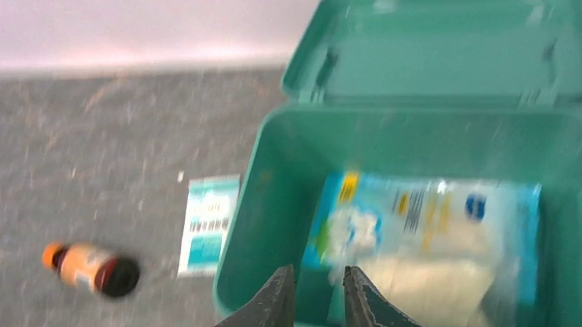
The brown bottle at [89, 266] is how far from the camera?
around 40.6 cm
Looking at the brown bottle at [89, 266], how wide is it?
around 3.9 cm
